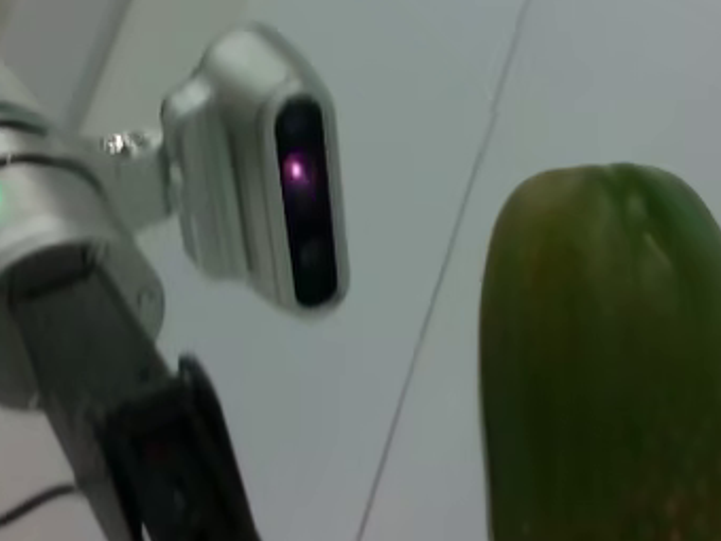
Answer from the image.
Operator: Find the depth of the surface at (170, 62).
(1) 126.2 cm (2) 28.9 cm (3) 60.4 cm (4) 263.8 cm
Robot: 1
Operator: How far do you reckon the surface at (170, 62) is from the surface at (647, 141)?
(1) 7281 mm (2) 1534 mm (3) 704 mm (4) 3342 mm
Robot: 3
